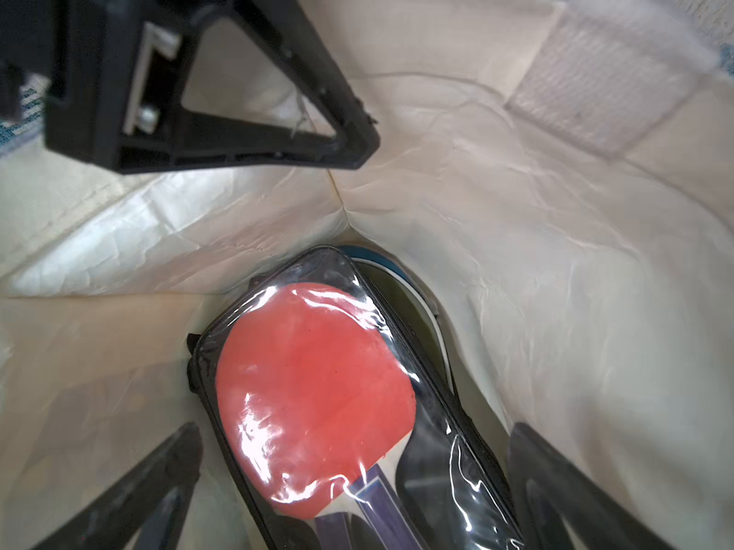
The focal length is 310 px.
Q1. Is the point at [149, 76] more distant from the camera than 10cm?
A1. No

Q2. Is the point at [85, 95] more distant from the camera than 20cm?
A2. No

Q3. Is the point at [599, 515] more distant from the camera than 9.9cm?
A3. No

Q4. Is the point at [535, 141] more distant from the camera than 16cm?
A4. No

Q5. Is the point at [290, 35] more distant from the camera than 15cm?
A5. No

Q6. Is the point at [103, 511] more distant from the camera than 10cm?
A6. No

